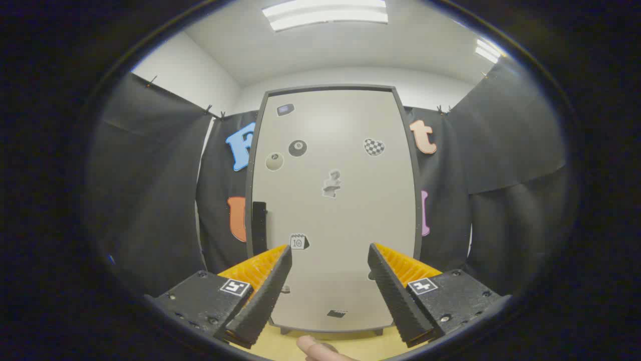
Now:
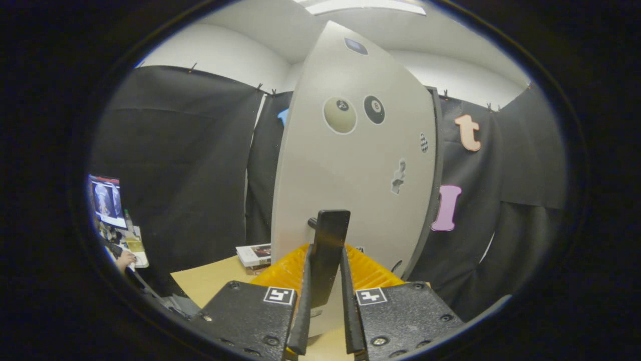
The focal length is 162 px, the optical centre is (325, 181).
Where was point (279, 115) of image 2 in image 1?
[227, 140]
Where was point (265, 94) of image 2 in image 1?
[214, 117]
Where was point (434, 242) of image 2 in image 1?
hidden
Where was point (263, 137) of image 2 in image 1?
[211, 165]
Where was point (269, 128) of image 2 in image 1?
[217, 155]
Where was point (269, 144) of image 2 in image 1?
[220, 169]
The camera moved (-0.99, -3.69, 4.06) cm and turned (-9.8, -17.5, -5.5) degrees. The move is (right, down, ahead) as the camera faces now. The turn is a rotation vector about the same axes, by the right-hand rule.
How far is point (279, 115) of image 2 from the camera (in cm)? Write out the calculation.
Match in image 1: (227, 140)
Lens distortion: too large to triangulate
Depth ≈ 114.7 cm
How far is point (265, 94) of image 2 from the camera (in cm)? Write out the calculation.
Match in image 1: (214, 117)
Lens distortion: too large to triangulate
Depth ≈ 119.3 cm
